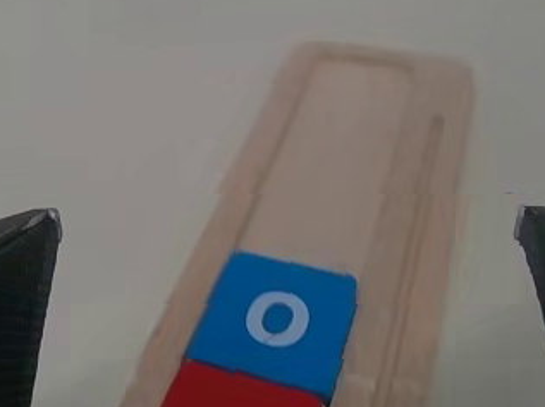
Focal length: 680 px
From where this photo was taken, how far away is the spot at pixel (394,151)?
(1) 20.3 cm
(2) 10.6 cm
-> (1)
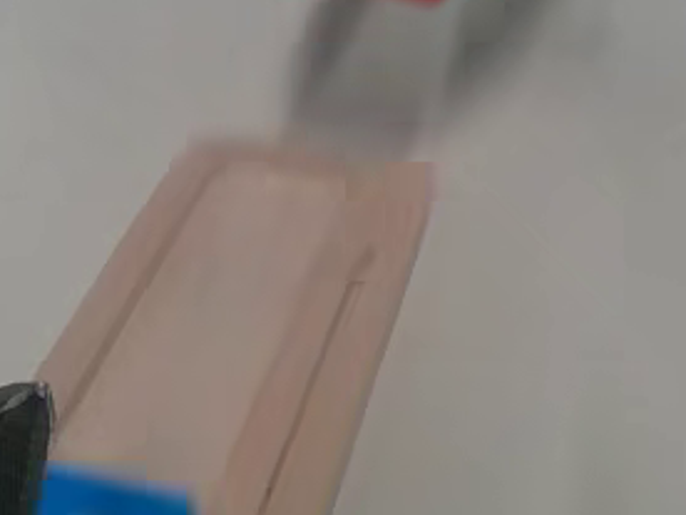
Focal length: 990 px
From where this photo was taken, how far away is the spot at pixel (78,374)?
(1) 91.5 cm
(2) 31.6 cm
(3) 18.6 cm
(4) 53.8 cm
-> (3)
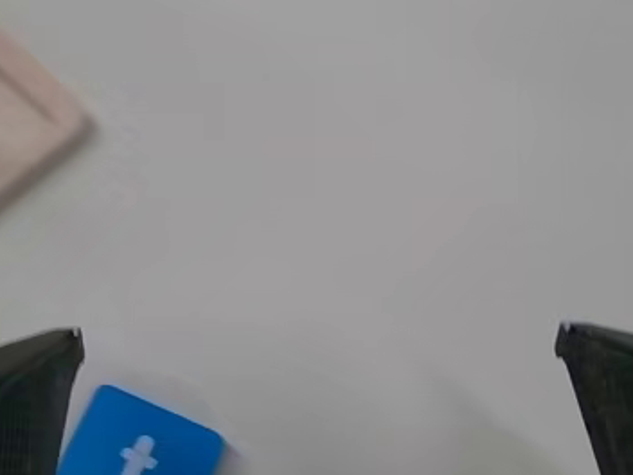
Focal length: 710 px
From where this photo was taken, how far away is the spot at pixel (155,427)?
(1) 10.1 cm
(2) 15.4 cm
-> (2)
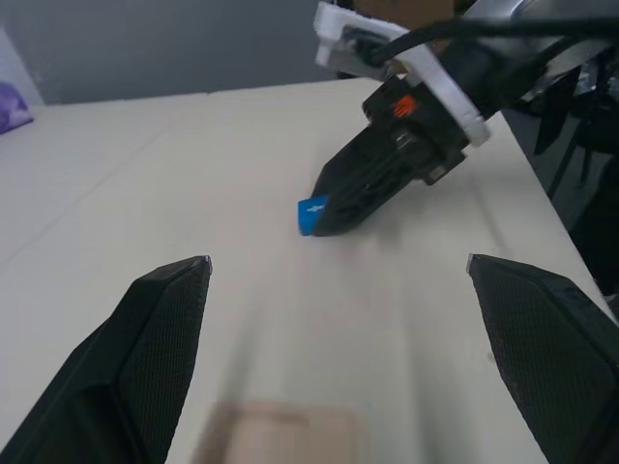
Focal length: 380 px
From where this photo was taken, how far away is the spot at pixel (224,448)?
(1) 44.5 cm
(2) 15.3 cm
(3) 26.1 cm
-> (2)
